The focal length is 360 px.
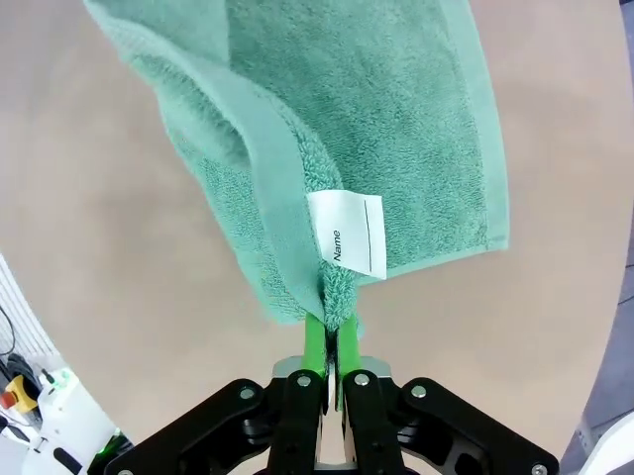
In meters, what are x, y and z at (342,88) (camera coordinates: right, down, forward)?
(0.014, -0.091, 0.196)

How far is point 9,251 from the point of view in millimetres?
278

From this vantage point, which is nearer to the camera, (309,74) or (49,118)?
(309,74)

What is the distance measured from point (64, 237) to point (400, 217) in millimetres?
279

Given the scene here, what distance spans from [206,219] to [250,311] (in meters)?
0.081

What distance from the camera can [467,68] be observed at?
186 mm

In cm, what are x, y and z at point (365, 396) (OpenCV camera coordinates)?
(1.3, 4.3, 9.4)

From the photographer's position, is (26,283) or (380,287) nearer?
(380,287)

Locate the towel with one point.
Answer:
(327,147)

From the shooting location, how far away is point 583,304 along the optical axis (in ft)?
0.825

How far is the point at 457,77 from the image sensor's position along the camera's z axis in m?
0.189

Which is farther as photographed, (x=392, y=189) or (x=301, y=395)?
(x=392, y=189)

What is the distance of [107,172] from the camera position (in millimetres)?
233

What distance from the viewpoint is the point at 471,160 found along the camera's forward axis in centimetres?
21.1

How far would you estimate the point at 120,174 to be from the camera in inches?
9.18

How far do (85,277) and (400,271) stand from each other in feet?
0.891

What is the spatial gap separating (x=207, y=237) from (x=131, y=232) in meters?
0.066

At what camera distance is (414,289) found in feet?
0.835
